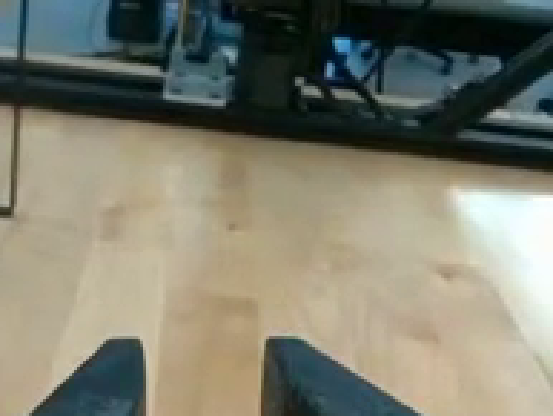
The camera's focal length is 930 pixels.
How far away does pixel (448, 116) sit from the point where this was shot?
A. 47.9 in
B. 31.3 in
B
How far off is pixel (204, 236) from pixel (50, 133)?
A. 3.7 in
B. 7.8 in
B
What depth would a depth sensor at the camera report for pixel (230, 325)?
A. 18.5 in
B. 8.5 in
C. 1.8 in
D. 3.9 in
A
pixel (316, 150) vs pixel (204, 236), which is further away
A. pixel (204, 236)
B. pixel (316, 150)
B
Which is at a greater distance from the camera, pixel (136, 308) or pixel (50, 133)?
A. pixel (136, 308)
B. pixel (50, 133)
B
